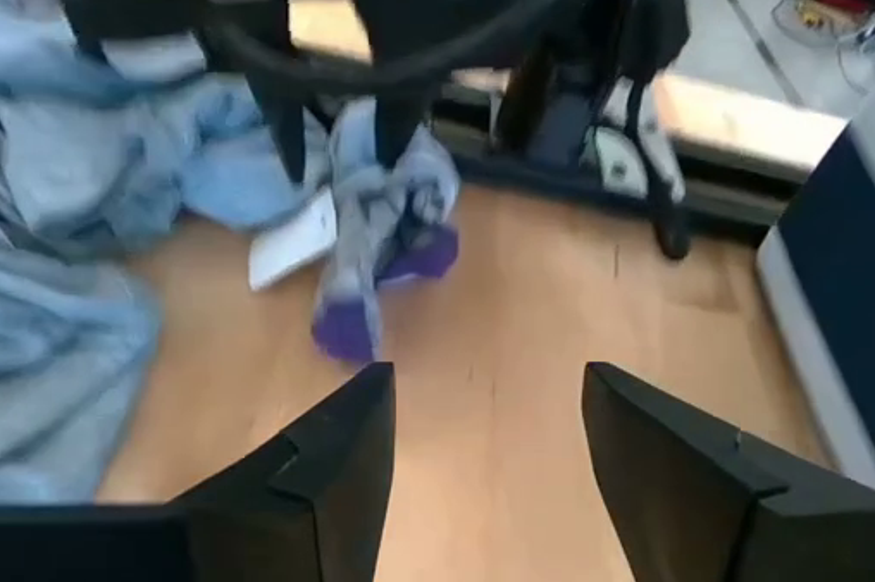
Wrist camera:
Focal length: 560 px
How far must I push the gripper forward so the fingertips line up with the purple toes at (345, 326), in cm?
11.6 centimeters

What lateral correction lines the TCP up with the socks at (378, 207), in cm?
left: 3.7 centimeters

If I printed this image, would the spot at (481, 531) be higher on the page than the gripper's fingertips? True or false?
false

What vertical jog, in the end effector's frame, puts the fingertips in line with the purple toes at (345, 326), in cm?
down: 3.5 centimeters

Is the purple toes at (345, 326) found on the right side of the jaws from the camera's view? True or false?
false

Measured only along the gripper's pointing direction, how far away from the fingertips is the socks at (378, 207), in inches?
6.0 inches

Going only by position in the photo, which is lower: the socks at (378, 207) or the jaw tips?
the jaw tips

